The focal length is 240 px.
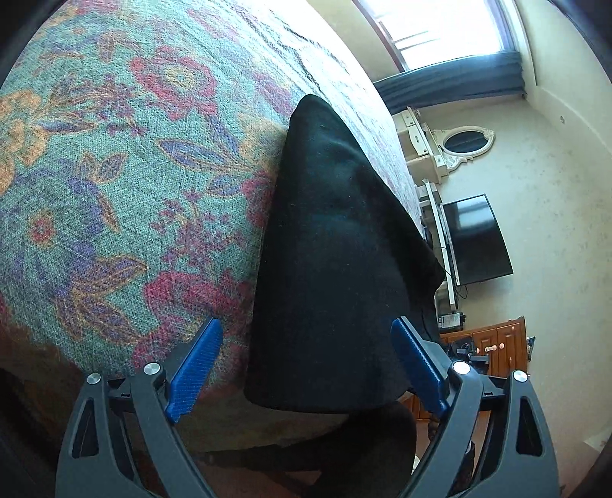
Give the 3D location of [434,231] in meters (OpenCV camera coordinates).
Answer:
(1.185, -0.226, 1.915)

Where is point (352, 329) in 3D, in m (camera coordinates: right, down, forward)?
(0.025, 0.040, 0.119)

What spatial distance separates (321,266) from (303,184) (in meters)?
0.052

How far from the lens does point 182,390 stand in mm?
62

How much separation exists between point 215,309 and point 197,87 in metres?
0.140

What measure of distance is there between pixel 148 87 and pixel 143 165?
0.055 metres

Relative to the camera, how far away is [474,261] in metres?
1.514

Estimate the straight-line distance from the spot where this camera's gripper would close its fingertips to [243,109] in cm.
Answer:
15.4

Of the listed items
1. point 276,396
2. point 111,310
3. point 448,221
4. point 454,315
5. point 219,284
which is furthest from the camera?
point 448,221

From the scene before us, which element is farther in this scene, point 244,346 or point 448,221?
point 448,221

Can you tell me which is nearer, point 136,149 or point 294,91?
point 136,149

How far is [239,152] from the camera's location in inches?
5.38

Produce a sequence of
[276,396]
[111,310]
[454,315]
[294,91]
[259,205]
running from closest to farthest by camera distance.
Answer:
[111,310], [276,396], [259,205], [294,91], [454,315]

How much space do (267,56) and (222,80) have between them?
0.413 feet

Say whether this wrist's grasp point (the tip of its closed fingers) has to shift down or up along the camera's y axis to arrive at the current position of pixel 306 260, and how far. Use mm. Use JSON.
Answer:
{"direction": "up", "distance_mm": 32}

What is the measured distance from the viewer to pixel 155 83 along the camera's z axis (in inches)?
3.36

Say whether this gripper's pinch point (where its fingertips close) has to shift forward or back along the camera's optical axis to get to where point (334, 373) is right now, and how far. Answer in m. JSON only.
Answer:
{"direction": "back", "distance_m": 0.029}

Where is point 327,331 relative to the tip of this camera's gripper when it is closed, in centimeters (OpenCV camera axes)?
(1.1, 0.2, -2.0)

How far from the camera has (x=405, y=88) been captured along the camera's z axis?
223.0 centimetres

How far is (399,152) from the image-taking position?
1.020 meters

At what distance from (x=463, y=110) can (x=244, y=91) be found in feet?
11.977

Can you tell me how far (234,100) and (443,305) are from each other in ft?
6.266

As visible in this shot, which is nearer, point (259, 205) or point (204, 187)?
point (204, 187)

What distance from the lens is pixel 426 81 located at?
206.1 centimetres

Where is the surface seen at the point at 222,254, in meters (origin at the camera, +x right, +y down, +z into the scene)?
(-0.042, 0.000, 0.112)

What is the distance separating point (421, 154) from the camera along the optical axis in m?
2.041

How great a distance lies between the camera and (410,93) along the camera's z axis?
2270 millimetres
